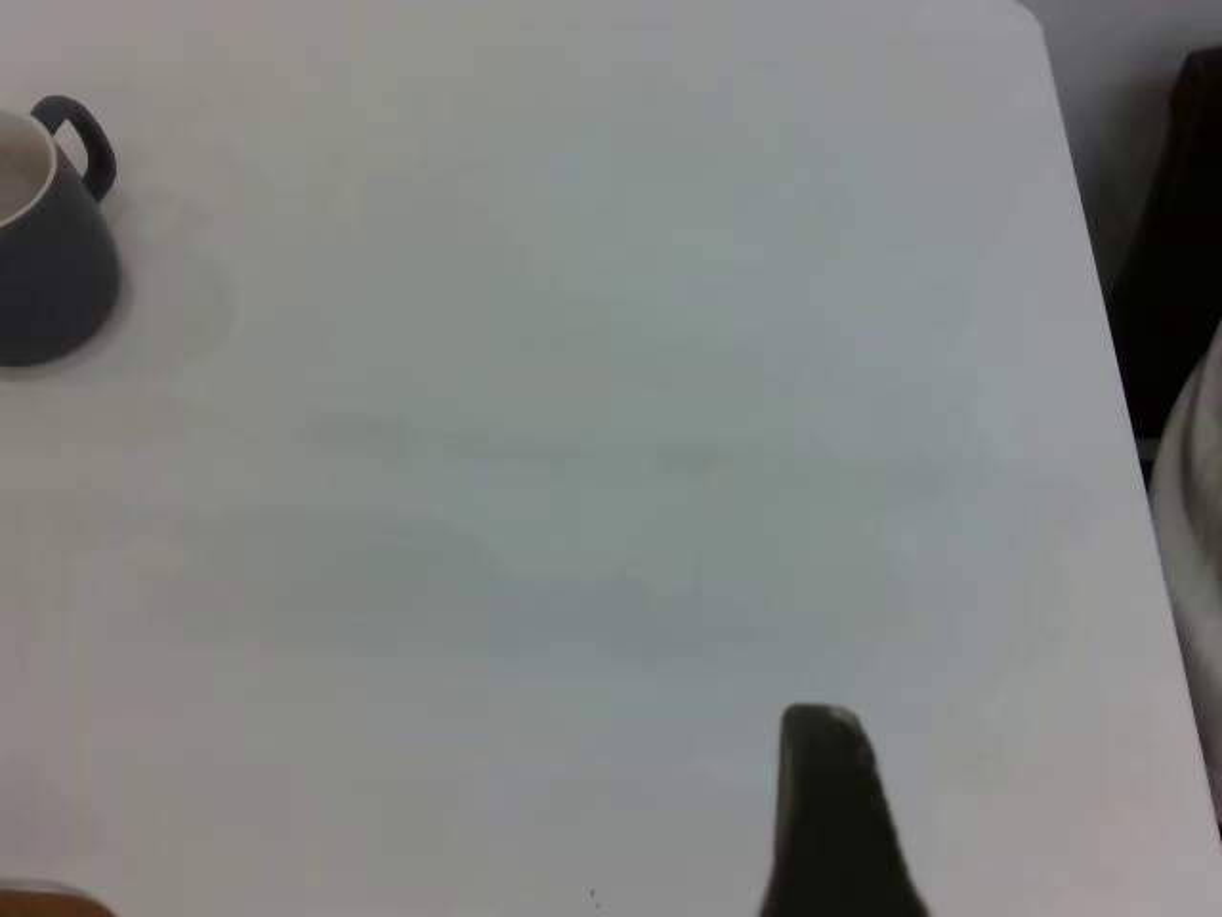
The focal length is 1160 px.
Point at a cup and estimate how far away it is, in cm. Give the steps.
Position in the image: (58, 247)
Opposite edges: (60, 96), (60, 356)
Span in pixels = 356 - 96 = 260 px
True span ≈ 12.1 cm
Depth = focal length × true span / span in pixels = 1160 × 12.1 / 260 = 54.0 cm
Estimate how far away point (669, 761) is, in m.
0.455
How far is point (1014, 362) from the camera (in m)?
0.547
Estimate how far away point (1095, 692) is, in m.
0.473
